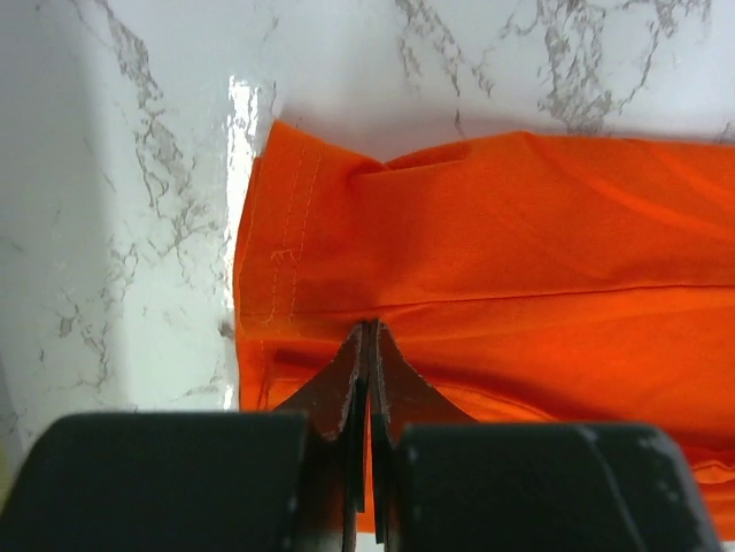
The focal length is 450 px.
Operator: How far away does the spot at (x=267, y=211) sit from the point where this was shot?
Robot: 16.9 cm
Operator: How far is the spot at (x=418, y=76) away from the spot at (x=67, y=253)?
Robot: 15.8 cm
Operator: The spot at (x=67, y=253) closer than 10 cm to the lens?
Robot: no
